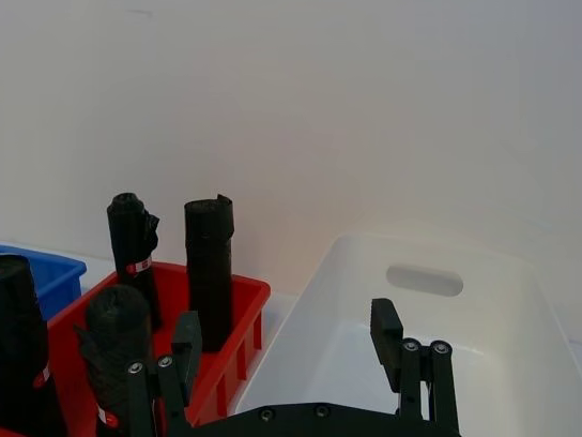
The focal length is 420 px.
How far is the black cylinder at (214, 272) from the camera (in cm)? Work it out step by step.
Real size ≈ 4.2 cm
Endpoints: (187, 274), (230, 272)
Size in pixels = √((230 - 187)² + (274 - 272)²) = 43 px
Depth = focal length × real size / size in pixels = 420 × 4.2 / 43 = 41.0 cm
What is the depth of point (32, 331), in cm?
29.6
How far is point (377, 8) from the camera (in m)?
0.420
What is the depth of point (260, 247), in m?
0.551
